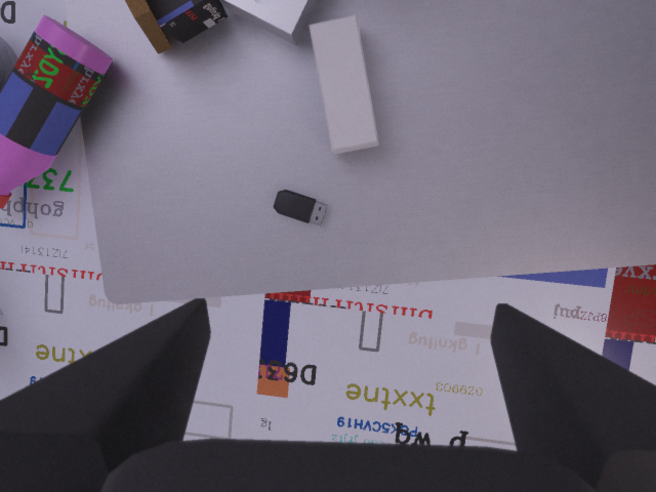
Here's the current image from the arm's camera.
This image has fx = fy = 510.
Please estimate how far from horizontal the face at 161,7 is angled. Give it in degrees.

Roughly 0 deg.

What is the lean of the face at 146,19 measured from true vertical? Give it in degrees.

Roughly 0 deg.

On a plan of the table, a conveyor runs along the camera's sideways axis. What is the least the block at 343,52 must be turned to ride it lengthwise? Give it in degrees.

Roughly 80 deg.

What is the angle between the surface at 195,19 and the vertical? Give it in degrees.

Roughly 0 deg.

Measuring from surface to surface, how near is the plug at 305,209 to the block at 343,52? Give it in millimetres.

Roughly 43 millimetres.

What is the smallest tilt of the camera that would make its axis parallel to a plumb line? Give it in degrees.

Roughly 8 deg.

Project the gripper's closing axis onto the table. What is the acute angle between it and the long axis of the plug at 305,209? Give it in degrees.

Roughly 17 deg.

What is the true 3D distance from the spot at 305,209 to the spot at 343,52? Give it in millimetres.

Roughly 134 millimetres.

